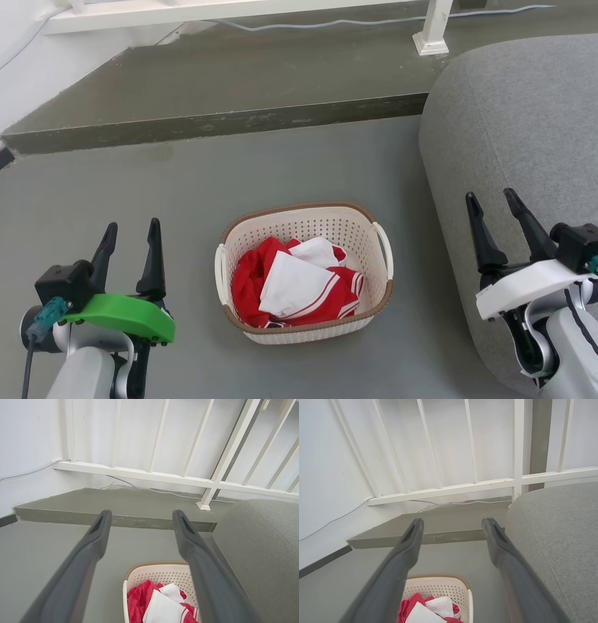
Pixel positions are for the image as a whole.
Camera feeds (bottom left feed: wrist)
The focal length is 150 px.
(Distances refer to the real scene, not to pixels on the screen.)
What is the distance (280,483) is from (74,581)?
1.37m

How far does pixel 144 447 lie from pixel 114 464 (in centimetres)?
30.1

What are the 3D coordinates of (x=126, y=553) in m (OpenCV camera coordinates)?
(-0.103, 0.186, 0.664)

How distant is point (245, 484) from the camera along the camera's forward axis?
0.95 meters

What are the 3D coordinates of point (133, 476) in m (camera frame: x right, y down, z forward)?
(-0.083, -0.180, 0.783)

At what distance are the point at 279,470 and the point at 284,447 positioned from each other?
0.540 feet

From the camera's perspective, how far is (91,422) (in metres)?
0.71

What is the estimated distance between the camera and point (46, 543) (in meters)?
0.61

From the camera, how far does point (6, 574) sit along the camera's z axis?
1.550ft

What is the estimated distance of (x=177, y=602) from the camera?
0.51 metres

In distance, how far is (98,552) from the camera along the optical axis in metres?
0.08

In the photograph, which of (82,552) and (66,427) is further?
(66,427)

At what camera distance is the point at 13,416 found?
46.2 cm

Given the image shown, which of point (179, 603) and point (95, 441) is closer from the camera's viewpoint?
point (179, 603)

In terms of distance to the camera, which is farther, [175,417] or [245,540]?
[175,417]

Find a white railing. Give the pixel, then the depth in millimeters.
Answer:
(155, 475), 799 millimeters

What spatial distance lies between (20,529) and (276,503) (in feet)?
3.51

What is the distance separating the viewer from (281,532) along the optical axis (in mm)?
476
